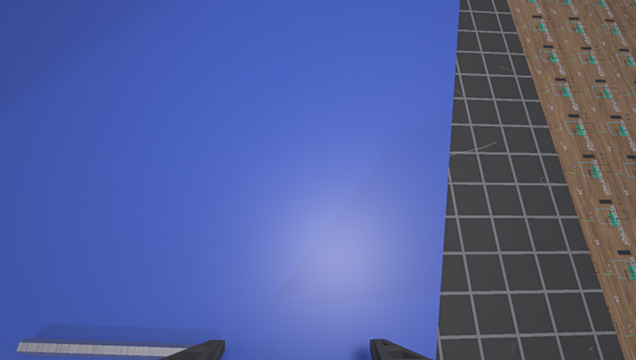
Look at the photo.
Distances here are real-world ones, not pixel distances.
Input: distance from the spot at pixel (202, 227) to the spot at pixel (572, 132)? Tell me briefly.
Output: roughly 138.5 centimeters
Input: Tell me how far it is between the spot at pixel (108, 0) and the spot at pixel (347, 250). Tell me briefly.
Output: Somewhere around 23.6 centimeters.
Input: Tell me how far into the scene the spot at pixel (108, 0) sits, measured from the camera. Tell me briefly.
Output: Depth: 23.2 centimeters.
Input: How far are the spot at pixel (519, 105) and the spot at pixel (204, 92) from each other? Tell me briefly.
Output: About 20.8 centimeters.
